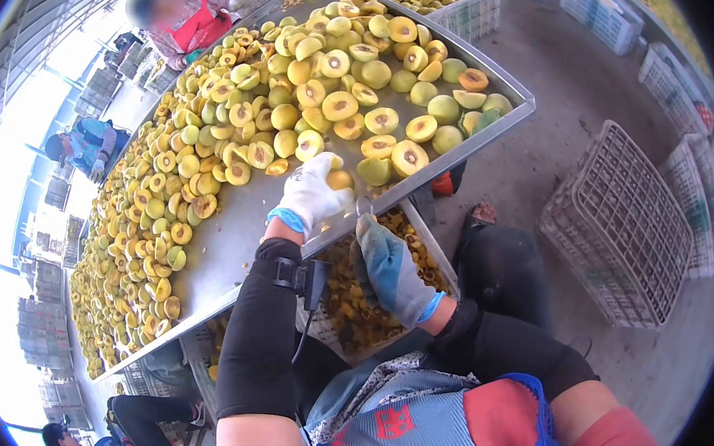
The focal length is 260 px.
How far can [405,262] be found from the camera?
303 mm

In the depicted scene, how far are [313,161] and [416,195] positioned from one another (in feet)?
0.76

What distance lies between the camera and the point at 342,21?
0.44 meters

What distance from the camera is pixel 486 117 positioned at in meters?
0.37

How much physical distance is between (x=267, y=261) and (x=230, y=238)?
0.929 ft

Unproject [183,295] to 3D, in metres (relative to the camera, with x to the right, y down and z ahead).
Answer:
(-0.449, 0.189, 0.544)

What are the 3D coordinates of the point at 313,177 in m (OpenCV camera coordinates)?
(-0.065, -0.068, 0.376)

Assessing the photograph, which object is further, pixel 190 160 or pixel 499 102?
pixel 190 160

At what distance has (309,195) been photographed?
36.3 centimetres

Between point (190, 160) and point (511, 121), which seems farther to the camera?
point (190, 160)

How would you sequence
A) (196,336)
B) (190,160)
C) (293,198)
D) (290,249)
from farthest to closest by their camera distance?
(196,336) > (190,160) > (293,198) > (290,249)

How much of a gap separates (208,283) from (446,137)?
1.878 ft

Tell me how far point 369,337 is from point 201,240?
487 mm

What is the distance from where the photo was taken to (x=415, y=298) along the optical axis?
27.5cm

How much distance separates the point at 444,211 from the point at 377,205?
0.49 metres

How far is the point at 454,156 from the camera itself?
0.35 meters

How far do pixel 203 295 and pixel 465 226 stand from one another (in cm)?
71.1

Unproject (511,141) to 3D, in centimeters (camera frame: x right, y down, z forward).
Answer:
(55.2, -28.6, 77.4)

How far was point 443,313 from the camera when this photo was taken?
10.46 inches

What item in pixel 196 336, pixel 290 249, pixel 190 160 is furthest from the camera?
pixel 196 336

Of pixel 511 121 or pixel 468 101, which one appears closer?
pixel 511 121

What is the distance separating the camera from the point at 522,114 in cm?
32.8

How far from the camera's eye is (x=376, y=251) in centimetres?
29.0
